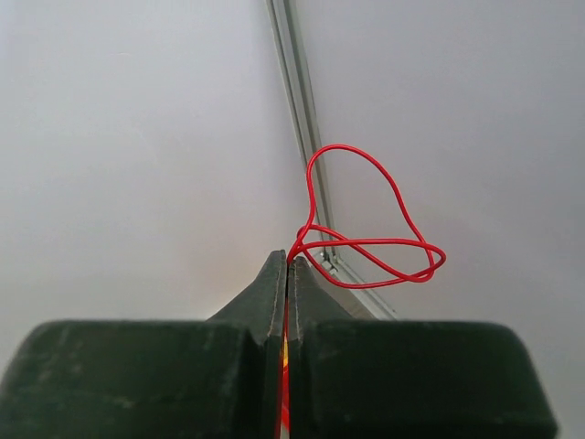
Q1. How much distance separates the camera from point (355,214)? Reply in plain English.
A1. Around 68.7 cm.

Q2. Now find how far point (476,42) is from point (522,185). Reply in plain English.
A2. Estimated: 13.7 cm.

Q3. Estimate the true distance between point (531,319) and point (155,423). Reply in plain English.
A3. The distance is about 49.6 cm.

